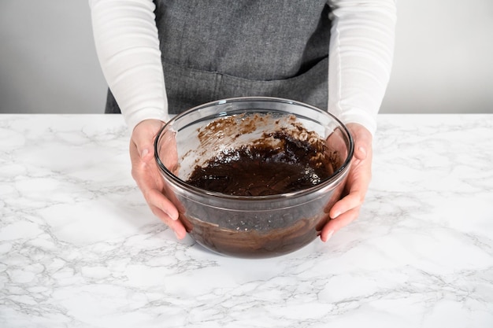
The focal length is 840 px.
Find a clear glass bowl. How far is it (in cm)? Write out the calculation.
Pixel: (249, 211)
Endpoints: (156, 156), (339, 197)
Size in pixels = √((339 − 156)² + (197 − 156)²) = 188 px
Real size ≈ 25.2 cm
Depth = focal length × real size ÷ size in pixels = 840 × 25.2 ÷ 188 = 112.6 cm
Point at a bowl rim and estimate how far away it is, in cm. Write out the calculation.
Pixel: (254, 198)
Endpoints: (155, 152), (352, 154)
Size in pixels = √((352 − 155)² + (154 − 152)²) = 197 px
Real size ≈ 25.8 cm
Depth = focal length × real size ÷ size in pixels = 840 × 25.8 ÷ 197 = 110.0 cm
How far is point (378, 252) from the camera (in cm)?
119.2
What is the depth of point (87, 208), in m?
1.28
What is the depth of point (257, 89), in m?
1.56
